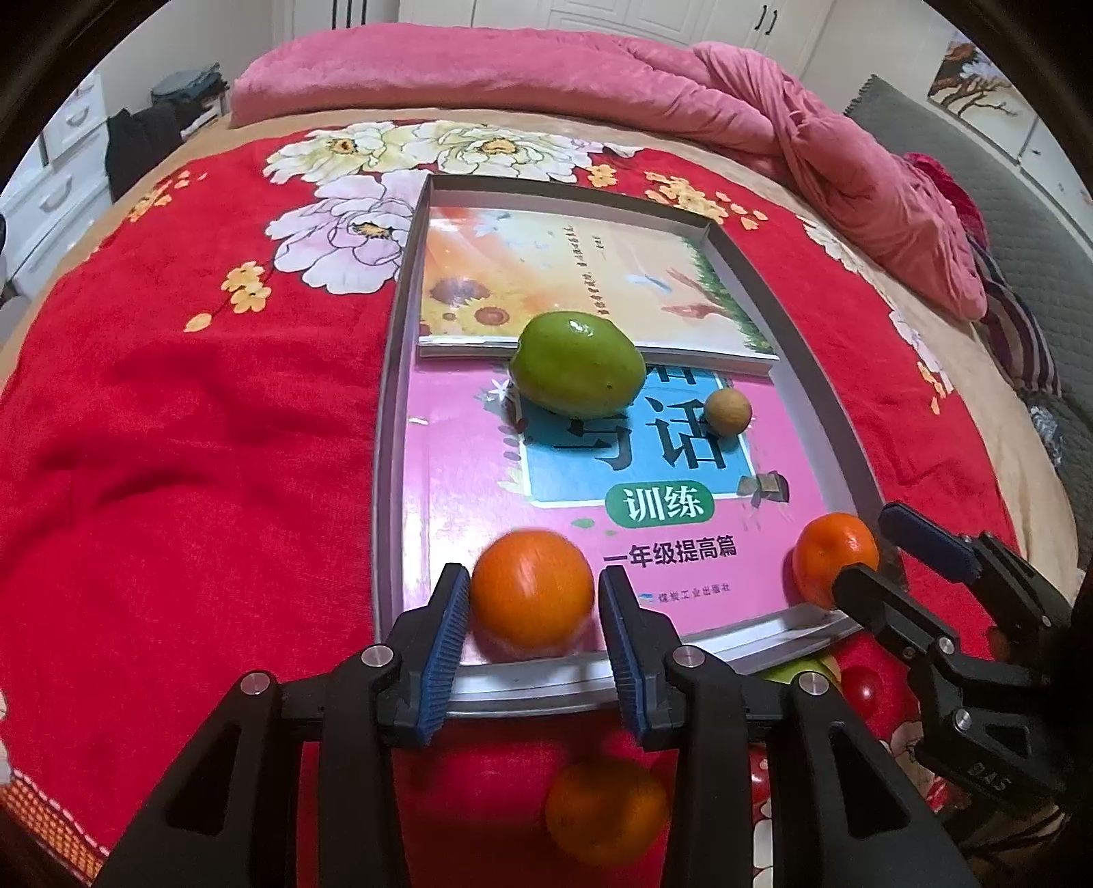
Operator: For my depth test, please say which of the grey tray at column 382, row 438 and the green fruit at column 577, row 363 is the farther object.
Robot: green fruit
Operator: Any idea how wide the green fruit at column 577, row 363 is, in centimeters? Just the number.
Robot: 5.2
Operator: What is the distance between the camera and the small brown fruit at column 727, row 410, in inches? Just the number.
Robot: 7.1
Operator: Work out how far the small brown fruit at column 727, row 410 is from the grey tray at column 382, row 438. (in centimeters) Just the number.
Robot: 14.8
